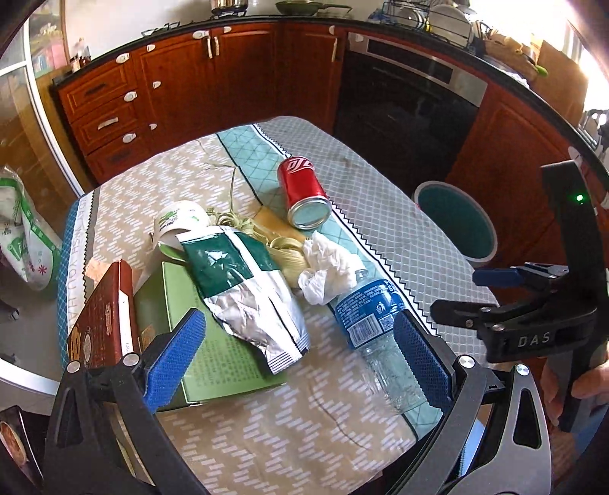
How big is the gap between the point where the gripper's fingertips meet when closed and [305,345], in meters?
0.060

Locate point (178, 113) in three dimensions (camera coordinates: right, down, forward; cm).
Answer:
(-64.6, -72.6, 99.8)

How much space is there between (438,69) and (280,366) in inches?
32.65

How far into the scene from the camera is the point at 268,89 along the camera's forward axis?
1.181 meters

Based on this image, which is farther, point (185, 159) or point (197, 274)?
point (185, 159)

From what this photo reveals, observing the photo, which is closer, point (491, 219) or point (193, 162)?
point (193, 162)

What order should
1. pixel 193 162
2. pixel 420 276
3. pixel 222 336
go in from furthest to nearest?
1. pixel 193 162
2. pixel 420 276
3. pixel 222 336

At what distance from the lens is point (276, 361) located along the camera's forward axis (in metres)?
0.151

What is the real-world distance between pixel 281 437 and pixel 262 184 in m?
0.334

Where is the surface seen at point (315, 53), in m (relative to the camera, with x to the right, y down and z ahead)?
(0.087, -0.923, 0.831)

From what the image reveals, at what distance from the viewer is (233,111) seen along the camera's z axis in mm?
1187

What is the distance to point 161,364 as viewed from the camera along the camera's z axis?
0.214 feet

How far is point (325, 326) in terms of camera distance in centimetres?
23.2

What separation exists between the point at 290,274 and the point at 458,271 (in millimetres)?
245

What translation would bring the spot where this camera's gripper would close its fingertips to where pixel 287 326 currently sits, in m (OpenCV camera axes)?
(-0.008, 0.024, 0.039)

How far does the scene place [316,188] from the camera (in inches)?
10.75

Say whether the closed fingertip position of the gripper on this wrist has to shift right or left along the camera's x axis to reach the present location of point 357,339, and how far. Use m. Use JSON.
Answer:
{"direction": "right", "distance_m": 0.051}

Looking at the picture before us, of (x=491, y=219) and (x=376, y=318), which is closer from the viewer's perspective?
(x=376, y=318)

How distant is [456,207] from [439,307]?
49.9 cm

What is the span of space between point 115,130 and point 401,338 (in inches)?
55.01

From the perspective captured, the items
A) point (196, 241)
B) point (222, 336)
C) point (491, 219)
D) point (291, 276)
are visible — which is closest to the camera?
point (222, 336)

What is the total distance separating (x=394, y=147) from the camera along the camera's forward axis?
0.799 m

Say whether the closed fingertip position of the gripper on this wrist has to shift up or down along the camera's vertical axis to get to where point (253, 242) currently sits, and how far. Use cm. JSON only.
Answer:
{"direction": "up", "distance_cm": 4.0}

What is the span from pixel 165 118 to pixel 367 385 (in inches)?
54.34

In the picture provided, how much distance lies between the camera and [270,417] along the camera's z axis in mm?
176

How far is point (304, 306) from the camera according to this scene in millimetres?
245

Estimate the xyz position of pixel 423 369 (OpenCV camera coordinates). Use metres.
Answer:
(0.049, 0.048, 0.073)
